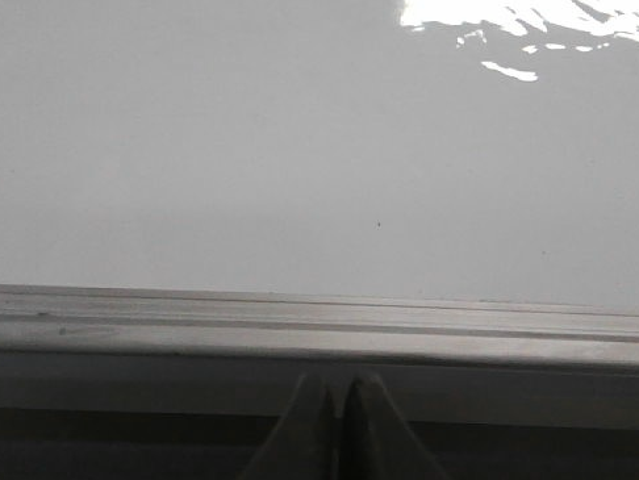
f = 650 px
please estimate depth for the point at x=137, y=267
20.6 cm from the camera.
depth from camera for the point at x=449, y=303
20.1 cm.
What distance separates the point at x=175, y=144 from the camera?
I'd estimate 20.9 cm.
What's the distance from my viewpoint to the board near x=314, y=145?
The board near x=314, y=145 sits about 20.8 cm away.
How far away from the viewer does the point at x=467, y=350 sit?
18.9 cm, roughly.
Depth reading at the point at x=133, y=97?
About 21.1 cm from the camera.
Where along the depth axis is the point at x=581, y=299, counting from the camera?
The camera is 20.1 cm from the point at x=581, y=299.
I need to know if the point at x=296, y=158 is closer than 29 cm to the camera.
yes
